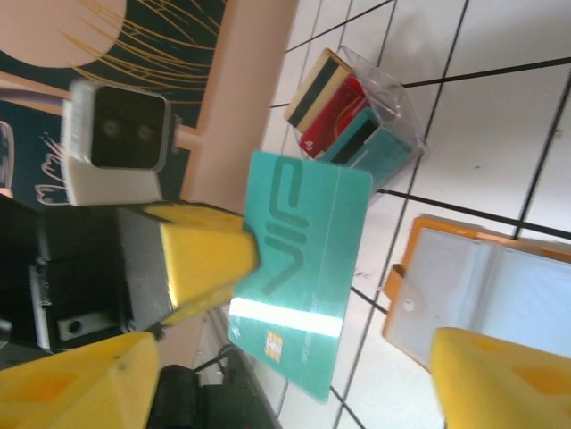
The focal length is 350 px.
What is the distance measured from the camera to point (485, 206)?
23.6cm

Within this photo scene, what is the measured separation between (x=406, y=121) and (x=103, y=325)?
0.907 feet

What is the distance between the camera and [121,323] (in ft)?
0.571

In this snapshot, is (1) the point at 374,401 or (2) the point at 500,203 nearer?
(2) the point at 500,203

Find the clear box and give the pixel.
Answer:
[393,116]

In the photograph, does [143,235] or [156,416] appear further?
[156,416]

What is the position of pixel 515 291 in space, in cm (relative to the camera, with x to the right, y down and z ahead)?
(13.2, 4.2, 20.0)

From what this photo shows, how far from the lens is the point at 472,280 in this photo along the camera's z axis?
0.225 meters

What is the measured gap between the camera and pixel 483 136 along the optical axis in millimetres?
248

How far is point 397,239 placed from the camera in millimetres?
304

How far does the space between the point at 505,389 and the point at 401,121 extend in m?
0.277

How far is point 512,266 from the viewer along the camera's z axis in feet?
0.672

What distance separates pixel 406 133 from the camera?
301 millimetres

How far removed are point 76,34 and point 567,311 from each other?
2.395ft

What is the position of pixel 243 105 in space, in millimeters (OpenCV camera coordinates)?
(-84, -224, 702)

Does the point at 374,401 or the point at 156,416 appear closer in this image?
the point at 374,401

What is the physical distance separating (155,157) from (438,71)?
9.54 inches

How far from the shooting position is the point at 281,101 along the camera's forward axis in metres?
0.609
